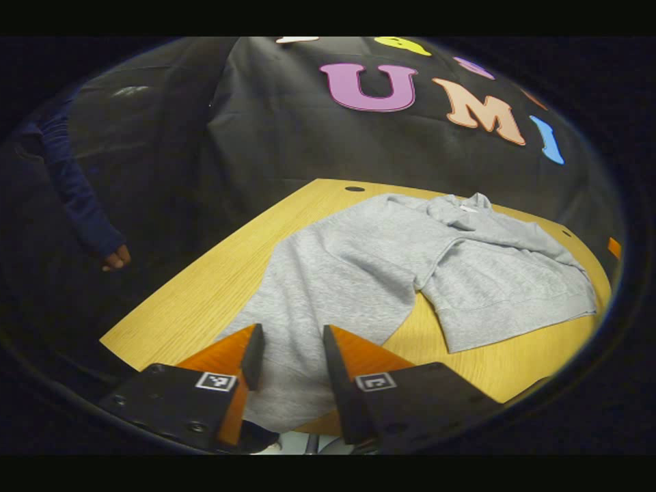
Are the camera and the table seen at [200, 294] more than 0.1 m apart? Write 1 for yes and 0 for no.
1
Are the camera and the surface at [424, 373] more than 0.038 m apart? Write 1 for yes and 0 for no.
1
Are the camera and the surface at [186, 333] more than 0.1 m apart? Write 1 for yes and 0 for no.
1
